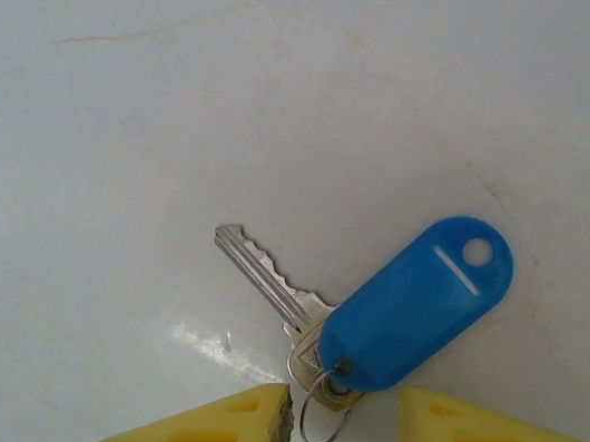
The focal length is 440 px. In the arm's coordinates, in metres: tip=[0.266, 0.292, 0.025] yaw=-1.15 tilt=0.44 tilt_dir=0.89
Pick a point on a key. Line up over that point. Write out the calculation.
Key: pixel (265, 273)
Going straight down, the gripper lands at: (349, 396)
Gap right in the image ≈ -0.022 m
Gap up in the image ≈ 0.027 m
Image right, in the arm's axes = (cos(yaw), sin(yaw)) = (cos(-1.15), sin(-1.15)) = (0.408, -0.913)
Image up, in the arm's axes = (-sin(yaw), cos(yaw)) = (0.913, 0.408)
Move = gap right × image right + gap up × image up = -0.022 × (0.408, -0.913) + 0.027 × (0.913, 0.408) = (0.016, 0.031) m
Goal = tip + move = (0.266, 0.292) + (0.016, 0.031) = (0.282, 0.323) m
Length of the move = √(0.016² + 0.031²) = 0.035 m
Lined up before moving (within 0.02 m)? 0.035 ≥ 0.02, so no
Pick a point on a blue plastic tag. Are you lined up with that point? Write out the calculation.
Blue plastic tag: pixel (419, 303)
Going straight down, the gripper lands at: (349, 396)
Gap right in the image ≈ 0.015 m
Gap up in the image ≈ 0.023 m
Image right, in the arm's axes = (cos(yaw), sin(yaw)) = (cos(-1.15), sin(-1.15)) = (0.408, -0.913)
Image up, in the arm's axes = (-sin(yaw), cos(yaw)) = (0.913, 0.408)
Move = gap right × image right + gap up × image up = 0.015 × (0.408, -0.913) + 0.023 × (0.913, 0.408) = (0.027, -0.004) m
Goal = tip + move = (0.266, 0.292) + (0.027, -0.004) = (0.293, 0.288) m
Length of the move = √(0.027² + (-0.004)²) = 0.027 m
Lined up (within 0.02 m)? 0.027 ≥ 0.02, so no
